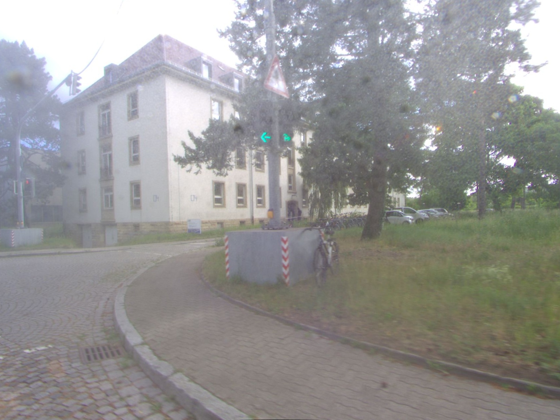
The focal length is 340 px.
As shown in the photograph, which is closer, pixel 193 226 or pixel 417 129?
pixel 417 129

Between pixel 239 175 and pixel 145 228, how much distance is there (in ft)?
31.4

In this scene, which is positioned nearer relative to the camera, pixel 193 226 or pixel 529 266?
pixel 529 266

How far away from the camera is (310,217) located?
41.2 metres

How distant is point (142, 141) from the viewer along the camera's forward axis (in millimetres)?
27261

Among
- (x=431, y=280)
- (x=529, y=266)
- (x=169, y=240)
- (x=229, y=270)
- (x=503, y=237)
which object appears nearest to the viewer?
(x=431, y=280)

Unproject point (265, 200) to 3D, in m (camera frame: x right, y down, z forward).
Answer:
(-1.52, -0.94, 35.17)

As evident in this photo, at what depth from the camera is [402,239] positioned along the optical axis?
468 inches

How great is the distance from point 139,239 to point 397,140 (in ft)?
61.4

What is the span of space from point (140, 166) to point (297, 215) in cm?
1899

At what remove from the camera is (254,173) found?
3386 centimetres

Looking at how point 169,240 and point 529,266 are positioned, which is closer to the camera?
point 529,266

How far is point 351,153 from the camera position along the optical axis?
78.8 ft

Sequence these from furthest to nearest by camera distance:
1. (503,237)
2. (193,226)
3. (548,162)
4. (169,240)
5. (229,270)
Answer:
(548,162), (193,226), (169,240), (503,237), (229,270)

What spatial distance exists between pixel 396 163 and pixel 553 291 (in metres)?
6.38

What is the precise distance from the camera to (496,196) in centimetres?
3789

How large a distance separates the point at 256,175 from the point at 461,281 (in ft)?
96.1

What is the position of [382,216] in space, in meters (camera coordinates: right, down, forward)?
(4.01, 0.24, 13.48)

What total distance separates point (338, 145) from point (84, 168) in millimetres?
24407

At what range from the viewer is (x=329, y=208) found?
39.2m

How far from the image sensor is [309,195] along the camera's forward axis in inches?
1603

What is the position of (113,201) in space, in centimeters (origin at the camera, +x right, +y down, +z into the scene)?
(-1565, -79, 3217)

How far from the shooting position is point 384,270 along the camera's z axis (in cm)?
687
